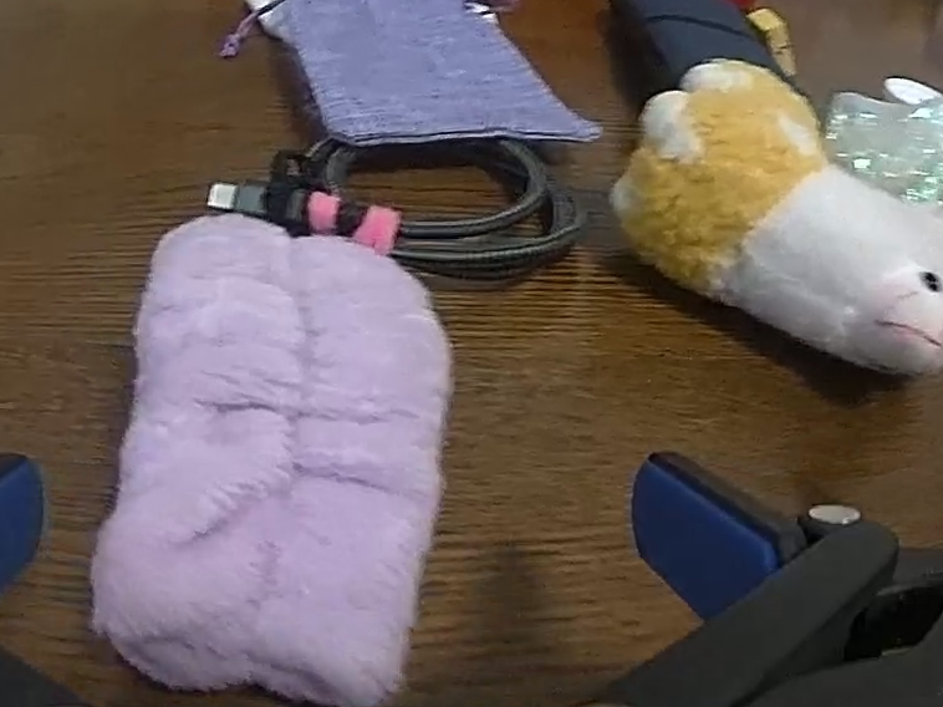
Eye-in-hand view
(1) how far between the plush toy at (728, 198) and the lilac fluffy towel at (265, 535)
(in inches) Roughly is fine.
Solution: 6
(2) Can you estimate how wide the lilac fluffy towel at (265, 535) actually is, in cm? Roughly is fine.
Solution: 5
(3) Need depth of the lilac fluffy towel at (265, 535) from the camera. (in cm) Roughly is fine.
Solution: 14
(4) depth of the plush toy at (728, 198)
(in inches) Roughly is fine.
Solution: 9
